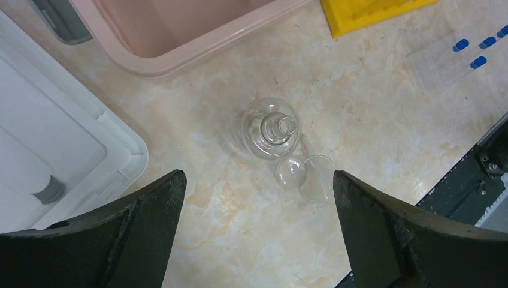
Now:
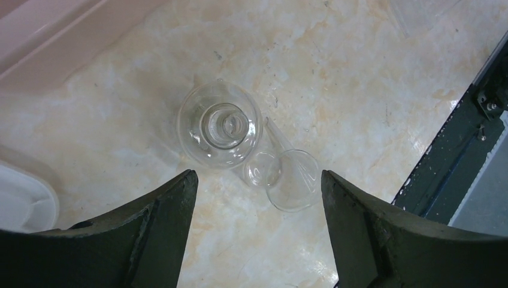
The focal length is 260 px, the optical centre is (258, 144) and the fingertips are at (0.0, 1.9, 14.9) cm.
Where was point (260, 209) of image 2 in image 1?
[284, 204]
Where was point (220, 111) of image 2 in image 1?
[276, 116]
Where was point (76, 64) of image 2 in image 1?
[183, 69]
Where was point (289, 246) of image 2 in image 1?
[300, 242]
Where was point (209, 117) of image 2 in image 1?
[268, 119]
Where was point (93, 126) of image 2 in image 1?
[181, 112]
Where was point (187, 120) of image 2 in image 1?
[248, 120]
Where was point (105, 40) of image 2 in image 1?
[205, 56]
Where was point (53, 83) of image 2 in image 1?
[165, 78]
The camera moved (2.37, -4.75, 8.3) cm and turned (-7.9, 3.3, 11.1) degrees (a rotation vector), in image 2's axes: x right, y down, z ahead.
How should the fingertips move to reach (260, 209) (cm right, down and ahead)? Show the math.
In image 1: (284, 204)
Lens distortion: small
With the camera's turn undone = (284, 204) rotated by (7.9, -3.3, -11.1) degrees = (276, 163)
Parallax in y = 163 - 209 = -46 px
Pixels from centre = 163 - 144 = 19 px
Depth = (focal length · move down - pixels from centre · move ahead) / parallax = (260 · (-4.75) - 19 · 8.3) / (-46) = (-1235 - 157.7) / (-46) = -1392.7 / (-46) = 30.3 cm
Right of the camera = (x - centre x) · depth / focal length = (260 - 258) · 30.3 / 260 = 0.2 cm
Down from the camera = (y - centre y) · depth / focal length = (209 - 144) · 30.3 / 260 = 7.6 cm
From the fingertips = (right, down, depth) - fingertips = (0.2, 7.6, 30.3) - (0.0, 1.9, 14.9) = (0.2, 5.7, 15.4) cm
Between the fingers? no
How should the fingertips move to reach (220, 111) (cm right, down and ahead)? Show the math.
In image 1: (276, 116)
Lens distortion: small
With the camera's turn undone = (276, 116) rotated by (7.9, -3.3, -11.1) degrees = (252, 78)
Parallax in y = 78 - 111 = -33 px
Pixels from centre = 78 - 144 = -66 px
Depth = (focal length · move down - pixels from centre · move ahead) / parallax = (260 · (-4.75) - (-66) · 8.3) / (-33) = (-1235 - (-547.8)) / (-33) = -687.2 / (-33) = 20.8 cm
Right of the camera = (x - centre x) · depth / focal length = (220 - 258) · 20.8 / 260 = -3.0 cm
Down from the camera = (y - centre y) · depth / focal length = (111 - 144) · 20.8 / 260 = -2.6 cm
From the fingertips = (right, down, depth) - fingertips = (-3.0, -2.6, 20.8) - (0.0, 1.9, 14.9) = (-3.0, -4.5, 5.9) cm
Between the fingers? no
